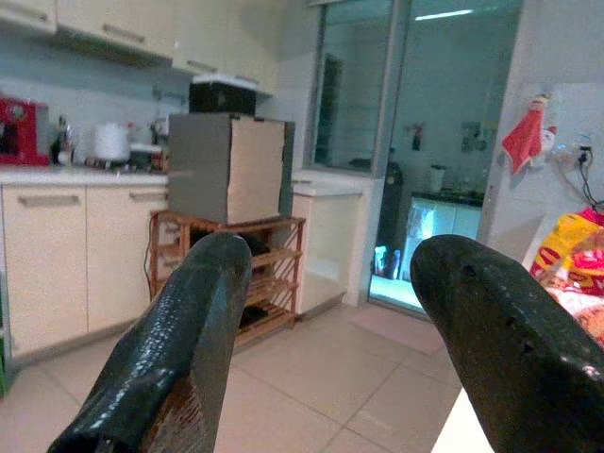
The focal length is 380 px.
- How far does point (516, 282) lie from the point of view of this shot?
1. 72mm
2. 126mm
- 1. 72mm
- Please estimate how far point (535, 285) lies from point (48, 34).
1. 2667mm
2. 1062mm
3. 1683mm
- 3. 1683mm
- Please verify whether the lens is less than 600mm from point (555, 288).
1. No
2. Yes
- 2. Yes
